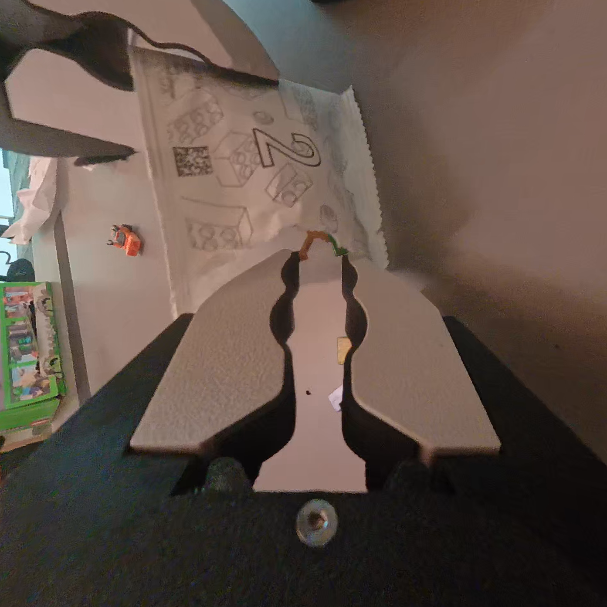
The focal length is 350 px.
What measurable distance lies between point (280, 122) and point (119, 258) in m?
0.298

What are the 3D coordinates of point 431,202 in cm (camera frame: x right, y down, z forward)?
(5.1, -4.1, 13.4)

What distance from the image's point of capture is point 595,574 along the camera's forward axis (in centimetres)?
4.8

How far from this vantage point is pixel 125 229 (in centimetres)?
32.7

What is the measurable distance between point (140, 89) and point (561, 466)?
147 millimetres

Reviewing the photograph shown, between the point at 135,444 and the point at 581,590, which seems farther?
the point at 135,444

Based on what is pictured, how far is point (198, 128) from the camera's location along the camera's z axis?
112mm

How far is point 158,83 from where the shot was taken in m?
0.115

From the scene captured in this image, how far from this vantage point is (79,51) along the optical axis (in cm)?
12.7

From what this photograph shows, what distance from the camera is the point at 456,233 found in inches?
5.04

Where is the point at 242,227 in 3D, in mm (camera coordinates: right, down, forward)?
(-18, -24, 107)

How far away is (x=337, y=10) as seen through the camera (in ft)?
0.535

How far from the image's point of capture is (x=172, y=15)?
0.369 ft

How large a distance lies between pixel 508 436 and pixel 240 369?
0.055m

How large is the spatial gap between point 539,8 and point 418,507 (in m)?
0.151
